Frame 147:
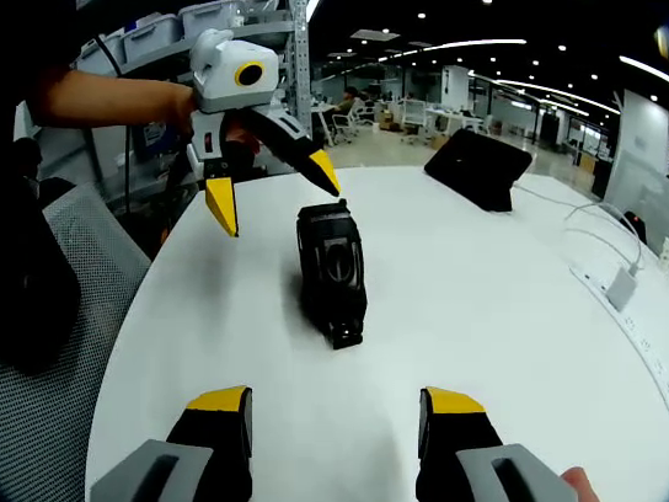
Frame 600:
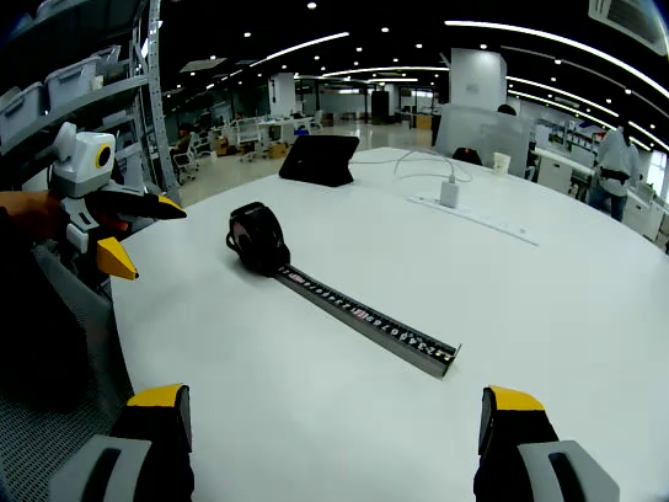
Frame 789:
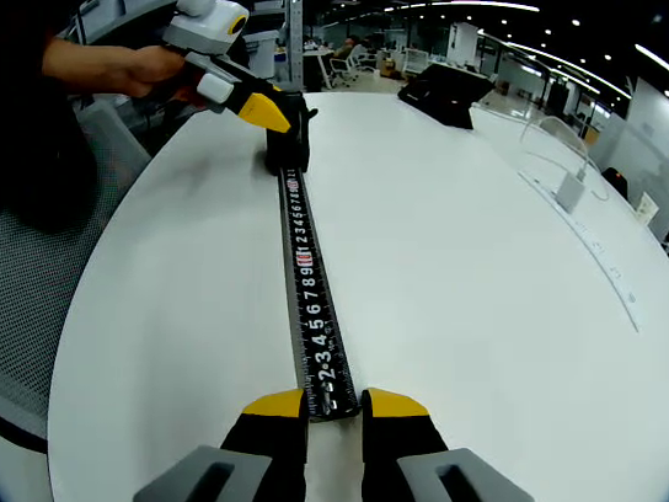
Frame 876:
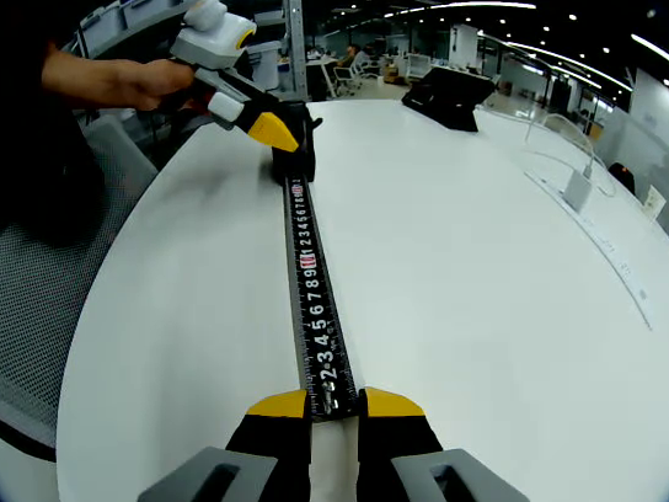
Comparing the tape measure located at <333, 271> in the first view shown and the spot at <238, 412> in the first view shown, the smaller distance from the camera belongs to the spot at <238, 412> in the first view shown.
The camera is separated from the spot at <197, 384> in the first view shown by 6.5in.
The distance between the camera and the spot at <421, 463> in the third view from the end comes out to 5.2in.
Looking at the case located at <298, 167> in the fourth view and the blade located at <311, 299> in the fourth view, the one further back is the case.
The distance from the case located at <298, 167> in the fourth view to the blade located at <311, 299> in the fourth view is 6.4in.
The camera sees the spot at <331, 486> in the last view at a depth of 3.5in.
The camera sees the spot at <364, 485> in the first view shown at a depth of 4.2in.
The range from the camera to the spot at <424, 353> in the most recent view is 5.5in.
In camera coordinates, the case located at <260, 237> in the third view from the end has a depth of 12.2in.
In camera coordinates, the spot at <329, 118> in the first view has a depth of 152.1in.
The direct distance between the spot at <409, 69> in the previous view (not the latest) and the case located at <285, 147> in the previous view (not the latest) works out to 193.6in.
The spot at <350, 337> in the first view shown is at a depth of 7.7in.
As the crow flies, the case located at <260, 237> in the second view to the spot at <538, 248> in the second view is 18.4in.
